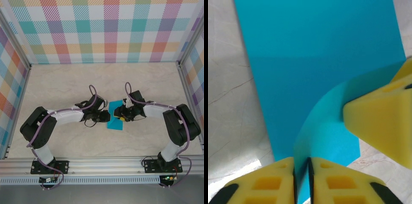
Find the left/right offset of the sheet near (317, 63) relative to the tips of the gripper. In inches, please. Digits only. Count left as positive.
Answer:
-0.5
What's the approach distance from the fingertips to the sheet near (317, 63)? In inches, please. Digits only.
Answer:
2.7
